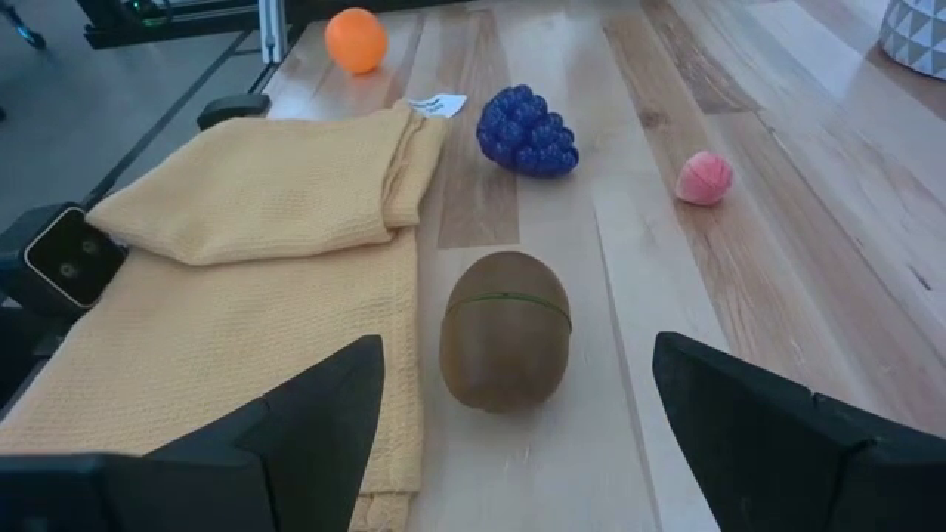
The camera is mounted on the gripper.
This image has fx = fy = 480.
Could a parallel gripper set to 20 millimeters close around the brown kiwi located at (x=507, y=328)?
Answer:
no
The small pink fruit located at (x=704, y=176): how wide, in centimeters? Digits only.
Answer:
2.6
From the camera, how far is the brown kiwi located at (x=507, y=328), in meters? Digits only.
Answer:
0.173
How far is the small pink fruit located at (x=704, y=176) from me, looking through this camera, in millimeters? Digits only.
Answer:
253
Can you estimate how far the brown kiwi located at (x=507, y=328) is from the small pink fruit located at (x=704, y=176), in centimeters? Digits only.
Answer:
15.3
